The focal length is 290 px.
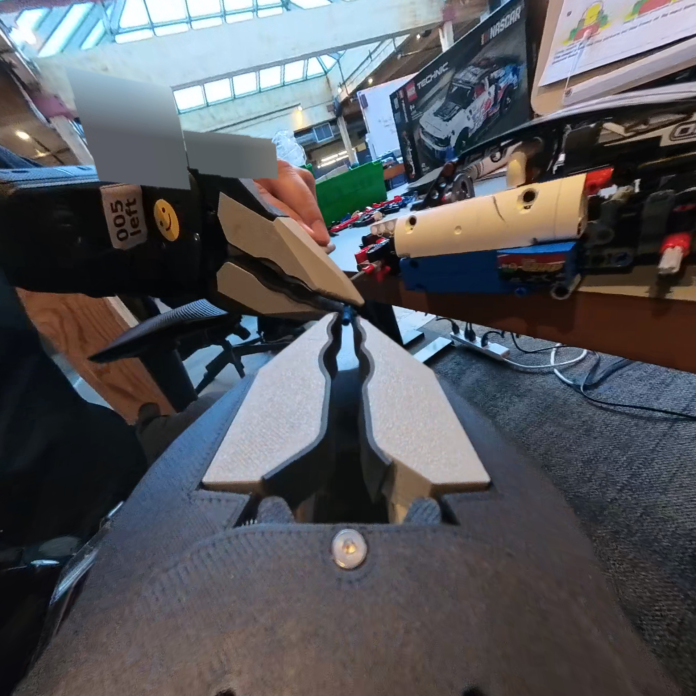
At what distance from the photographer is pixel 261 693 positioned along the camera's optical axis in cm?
3.6

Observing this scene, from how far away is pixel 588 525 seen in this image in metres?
0.608

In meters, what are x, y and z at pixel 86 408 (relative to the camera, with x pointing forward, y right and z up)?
(0.279, -0.250, -0.058)

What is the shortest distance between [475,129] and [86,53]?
5605 mm

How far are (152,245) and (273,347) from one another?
1729 millimetres

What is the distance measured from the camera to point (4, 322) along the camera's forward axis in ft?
0.713

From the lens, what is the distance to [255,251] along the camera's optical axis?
0.167m

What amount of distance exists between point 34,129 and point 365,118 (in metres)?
4.374

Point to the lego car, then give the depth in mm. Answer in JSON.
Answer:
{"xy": [489, 222], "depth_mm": 128}

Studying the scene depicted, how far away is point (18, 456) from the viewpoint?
0.200m

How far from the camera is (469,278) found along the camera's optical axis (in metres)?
0.150

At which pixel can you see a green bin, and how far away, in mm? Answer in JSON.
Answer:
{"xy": [350, 192], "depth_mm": 775}

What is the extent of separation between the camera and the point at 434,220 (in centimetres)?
14.8

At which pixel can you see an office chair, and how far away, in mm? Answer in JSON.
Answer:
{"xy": [169, 331], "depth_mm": 375}

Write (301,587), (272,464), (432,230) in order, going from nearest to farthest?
(301,587) → (272,464) → (432,230)

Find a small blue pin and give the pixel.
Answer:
(346, 312)

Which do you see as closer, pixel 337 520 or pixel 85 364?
pixel 337 520

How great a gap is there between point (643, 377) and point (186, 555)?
3.900 feet

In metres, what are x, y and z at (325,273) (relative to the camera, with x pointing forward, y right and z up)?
(0.154, -0.012, 0.039)

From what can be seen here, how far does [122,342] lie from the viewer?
0.375m

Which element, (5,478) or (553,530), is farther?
(5,478)
